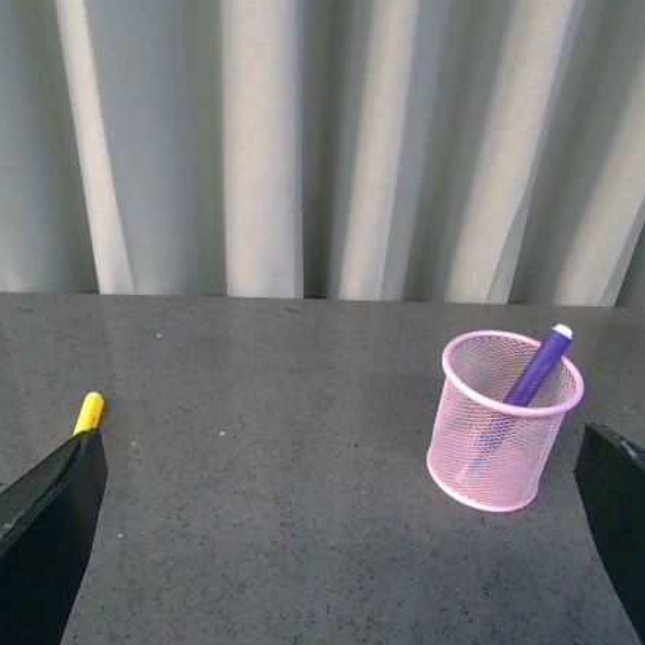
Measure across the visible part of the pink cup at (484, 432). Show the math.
Physical span ≈ 12.4 cm
Edge pixels: (455, 498), (528, 339)
Span in the image = √((528 − 455)² + (498 − 339)²) = 175 px
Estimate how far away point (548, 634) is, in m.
0.329
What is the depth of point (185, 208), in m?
0.635
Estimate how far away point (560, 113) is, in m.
0.583
